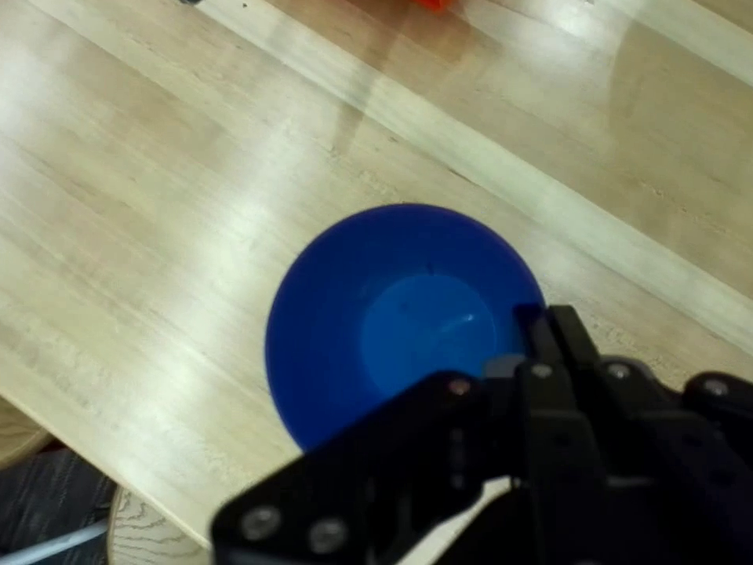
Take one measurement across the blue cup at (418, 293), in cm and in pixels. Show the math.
Actual span ≈ 8.0 cm
Endpoints: (265, 361), (515, 252)
Apparent span = √((515 − 265)² + (361 − 252)²) = 273 px
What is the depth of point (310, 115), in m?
0.348
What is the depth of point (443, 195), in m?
0.339
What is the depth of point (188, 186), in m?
0.349
